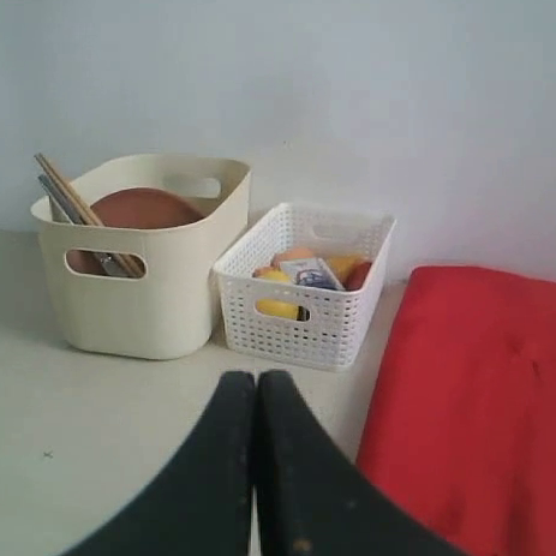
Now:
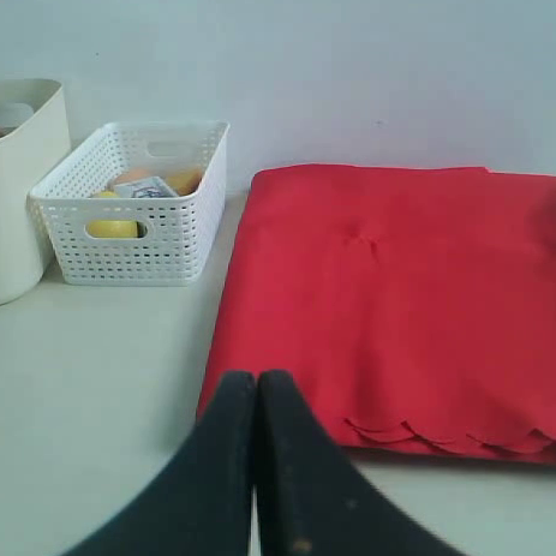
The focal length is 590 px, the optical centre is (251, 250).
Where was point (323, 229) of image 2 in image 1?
[481, 338]
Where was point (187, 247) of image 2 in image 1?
[345, 337]
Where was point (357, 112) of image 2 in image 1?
[530, 222]
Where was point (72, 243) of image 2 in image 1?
[240, 315]
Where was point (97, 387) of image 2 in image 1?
hidden
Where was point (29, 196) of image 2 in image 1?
[212, 269]
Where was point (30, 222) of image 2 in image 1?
[208, 291]
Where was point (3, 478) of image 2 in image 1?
hidden
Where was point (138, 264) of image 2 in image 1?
[296, 344]
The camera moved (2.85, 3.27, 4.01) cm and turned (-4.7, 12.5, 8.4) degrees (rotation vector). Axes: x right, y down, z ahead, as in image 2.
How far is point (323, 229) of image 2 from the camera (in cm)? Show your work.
Match in image 1: (481, 338)
Lens distortion: small
Without the rotation = (481, 338) rotated by (4.7, -12.5, -8.4) degrees = (348, 262)
Shift in y = 262 - 229 = 33 px
Pixels from centre = 262 - 250 = 12 px
Depth = (focal length * move down - pixels from centre * move ahead) / shift = (590 * 3.27 - 12 * 4.01) / 33 = (1929.3 - 48.12) / 33 = 1881.18 / 33 = 57.0 cm
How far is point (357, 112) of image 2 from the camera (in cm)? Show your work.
Match in image 1: (530, 222)
Lens distortion: small
Without the rotation = (530, 222) rotated by (4.7, -12.5, -8.4) degrees = (377, 148)
Shift in y = 148 - 112 = 36 px
Pixels from centre = 148 - 250 = -102 px
Depth = (focal length * move down - pixels from centre * move ahead) / shift = (590 * 3.27 - (-102) * 4.01) / 36 = (1929.3 - (-409.02)) / 36 = 2338.32 / 36 = 65.0 cm
